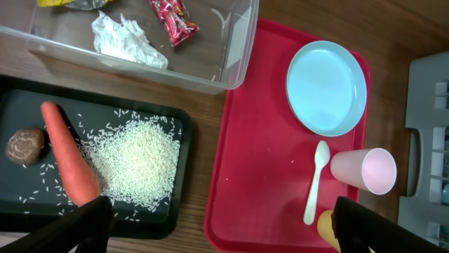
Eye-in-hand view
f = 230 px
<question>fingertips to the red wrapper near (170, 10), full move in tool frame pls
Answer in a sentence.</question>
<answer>You'd move 8.4 cm left, 7.9 cm up and 32.3 cm forward.</answer>
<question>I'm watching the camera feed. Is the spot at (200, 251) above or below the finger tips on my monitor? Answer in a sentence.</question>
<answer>The spot at (200, 251) appears below the finger tips in the image.</answer>
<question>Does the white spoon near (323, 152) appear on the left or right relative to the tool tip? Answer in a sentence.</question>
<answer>It's right for the white spoon near (323, 152).</answer>
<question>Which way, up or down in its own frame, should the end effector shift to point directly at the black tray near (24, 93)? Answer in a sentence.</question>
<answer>In the gripper's frame, pointing straight at the black tray near (24, 93) requires the gripper to move down.</answer>
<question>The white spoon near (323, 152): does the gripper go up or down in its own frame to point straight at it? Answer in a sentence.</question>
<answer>It's down in the gripper's frame.</answer>
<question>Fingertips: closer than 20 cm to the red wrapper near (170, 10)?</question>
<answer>No</answer>
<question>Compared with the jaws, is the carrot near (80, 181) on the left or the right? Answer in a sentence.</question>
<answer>Pretty sure it's left.</answer>
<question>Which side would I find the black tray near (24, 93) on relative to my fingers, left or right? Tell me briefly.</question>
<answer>Easy: left.</answer>
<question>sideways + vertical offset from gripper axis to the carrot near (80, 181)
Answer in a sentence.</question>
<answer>The alignment correction needed for the carrot near (80, 181) in the tool frame is 18.7 cm left and 12.0 cm down.</answer>
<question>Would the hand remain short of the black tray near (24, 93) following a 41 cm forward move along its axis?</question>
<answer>No</answer>
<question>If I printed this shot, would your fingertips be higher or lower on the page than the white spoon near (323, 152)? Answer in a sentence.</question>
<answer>In the shot, the fingertips appear lower than the white spoon near (323, 152).</answer>
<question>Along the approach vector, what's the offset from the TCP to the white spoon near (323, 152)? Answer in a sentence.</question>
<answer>It's 30.1 cm.</answer>
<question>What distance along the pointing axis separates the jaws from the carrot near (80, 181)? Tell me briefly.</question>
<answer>16.1 cm in the pointing direction.</answer>
